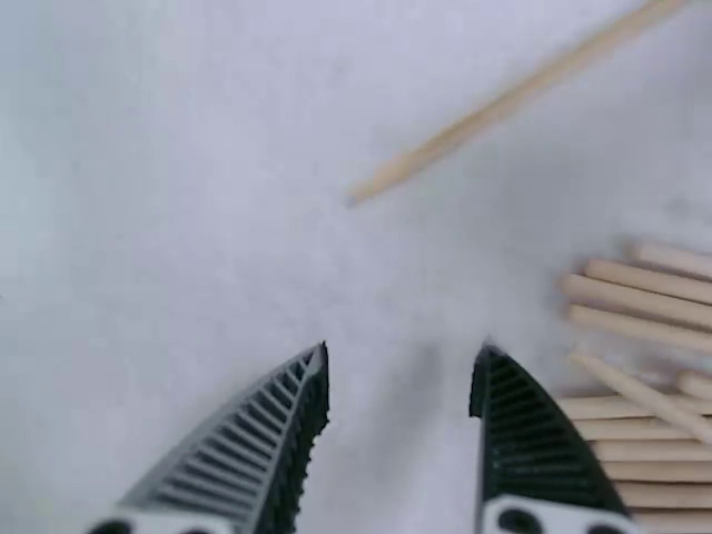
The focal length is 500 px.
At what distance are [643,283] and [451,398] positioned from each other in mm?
61

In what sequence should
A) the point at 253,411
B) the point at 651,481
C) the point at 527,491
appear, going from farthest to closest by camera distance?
the point at 651,481 > the point at 253,411 > the point at 527,491

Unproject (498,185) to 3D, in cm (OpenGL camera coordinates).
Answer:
(4.0, 2.3, -14.1)

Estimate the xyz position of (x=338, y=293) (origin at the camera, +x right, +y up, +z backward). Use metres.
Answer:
(-0.005, -0.007, -0.142)

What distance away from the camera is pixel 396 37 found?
5.67 inches

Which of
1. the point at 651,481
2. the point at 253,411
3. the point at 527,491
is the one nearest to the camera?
the point at 527,491

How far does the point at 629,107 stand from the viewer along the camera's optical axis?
0.140m

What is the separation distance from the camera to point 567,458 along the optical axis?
3.35 inches

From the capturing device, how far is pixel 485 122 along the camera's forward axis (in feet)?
0.464

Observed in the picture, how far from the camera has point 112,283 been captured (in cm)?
14.6

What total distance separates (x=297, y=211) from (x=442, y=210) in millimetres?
41

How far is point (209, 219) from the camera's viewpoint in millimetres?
145

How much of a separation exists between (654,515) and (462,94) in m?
0.124

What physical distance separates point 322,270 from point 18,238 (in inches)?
3.55

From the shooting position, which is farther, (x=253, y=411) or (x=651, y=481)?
(x=651, y=481)

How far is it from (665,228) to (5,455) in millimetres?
198

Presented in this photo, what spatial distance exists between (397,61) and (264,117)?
4.1cm

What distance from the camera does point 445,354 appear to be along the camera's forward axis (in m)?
0.140

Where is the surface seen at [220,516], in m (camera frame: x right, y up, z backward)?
(-0.020, -0.037, -0.075)

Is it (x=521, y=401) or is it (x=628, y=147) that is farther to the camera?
(x=628, y=147)

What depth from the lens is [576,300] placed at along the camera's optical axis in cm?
13.9

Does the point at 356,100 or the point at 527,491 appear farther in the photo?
the point at 356,100

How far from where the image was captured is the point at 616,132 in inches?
5.49
